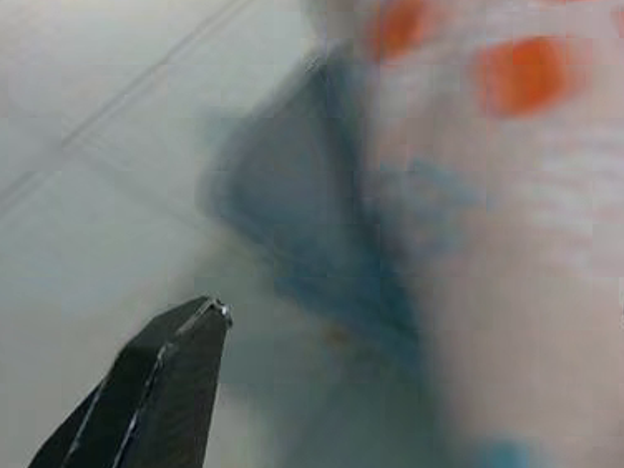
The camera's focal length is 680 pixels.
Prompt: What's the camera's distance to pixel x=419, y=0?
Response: about 0.520 meters

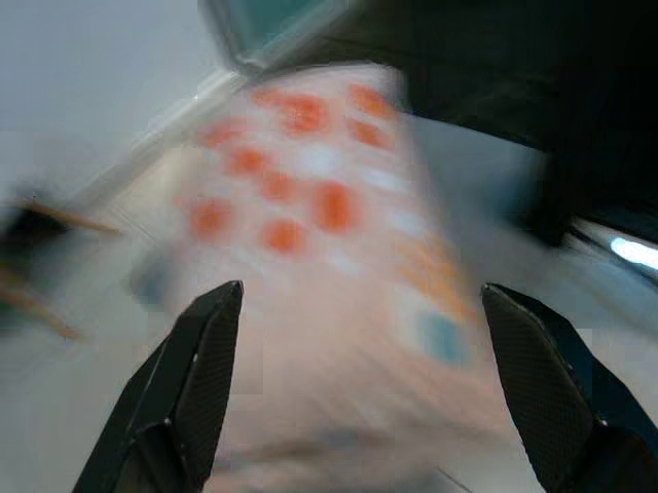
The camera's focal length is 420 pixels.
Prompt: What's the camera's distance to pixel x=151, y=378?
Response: about 0.075 meters

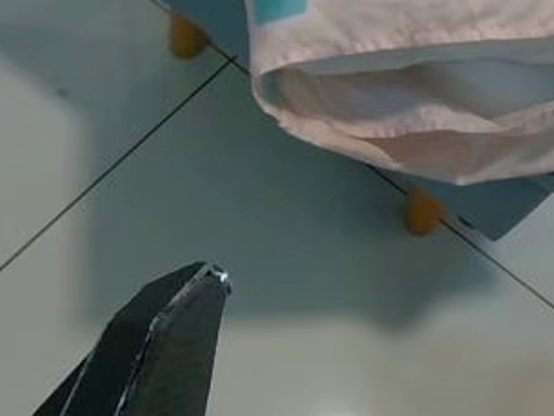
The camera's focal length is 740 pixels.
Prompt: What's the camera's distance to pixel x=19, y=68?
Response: about 0.981 meters

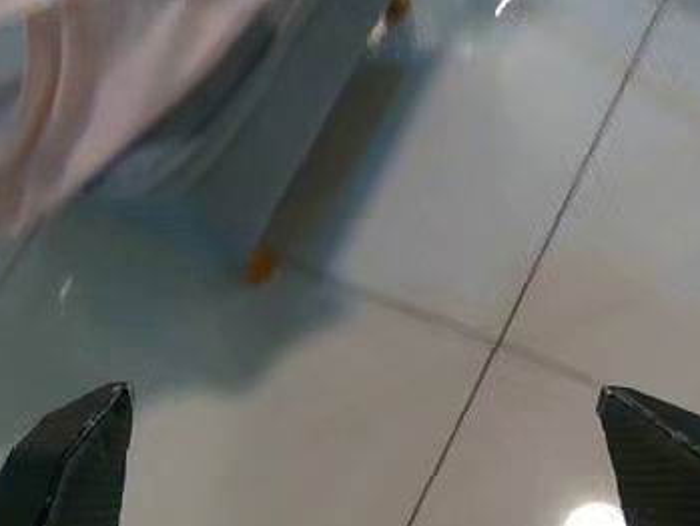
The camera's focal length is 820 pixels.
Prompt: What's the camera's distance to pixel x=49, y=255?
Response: about 1.027 meters

